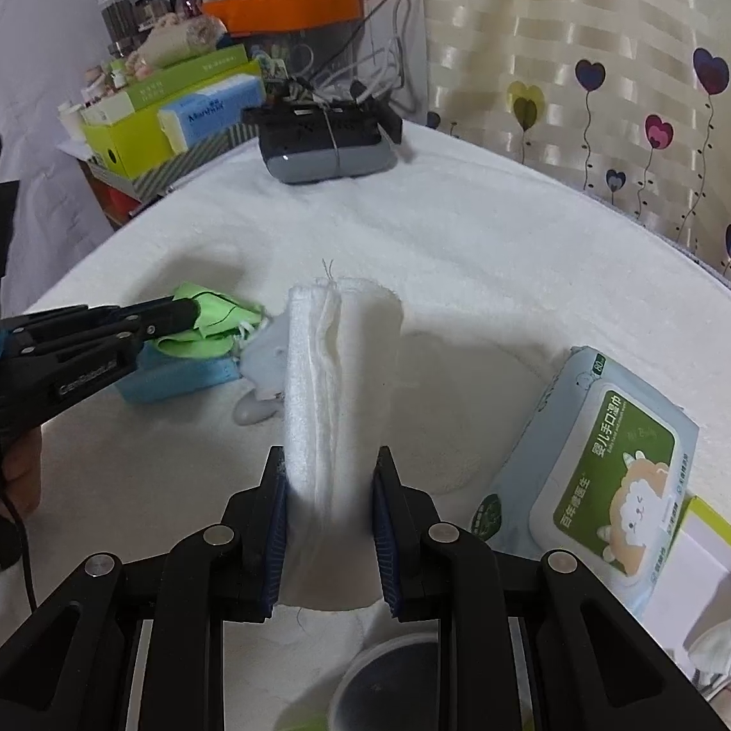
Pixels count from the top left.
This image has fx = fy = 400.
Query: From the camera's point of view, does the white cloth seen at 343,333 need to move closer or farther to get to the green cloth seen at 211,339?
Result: farther
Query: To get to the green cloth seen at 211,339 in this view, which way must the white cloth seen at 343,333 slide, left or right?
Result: left
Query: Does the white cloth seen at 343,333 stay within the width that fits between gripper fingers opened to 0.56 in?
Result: no
